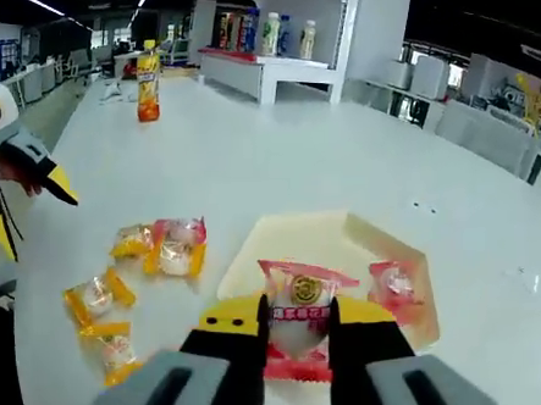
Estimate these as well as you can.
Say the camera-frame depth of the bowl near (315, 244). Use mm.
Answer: Around 300 mm
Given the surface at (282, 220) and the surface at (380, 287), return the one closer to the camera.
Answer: The surface at (380, 287)
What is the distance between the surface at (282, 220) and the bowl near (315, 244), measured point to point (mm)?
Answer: Around 50 mm
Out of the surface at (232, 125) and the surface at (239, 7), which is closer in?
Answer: The surface at (232, 125)
